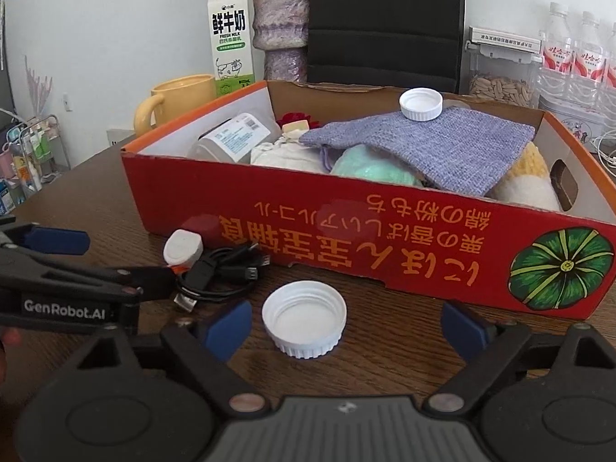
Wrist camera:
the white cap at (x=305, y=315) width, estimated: 40 mm.
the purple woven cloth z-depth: 190 mm.
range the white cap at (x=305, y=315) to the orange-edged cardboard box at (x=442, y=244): 76 mm.
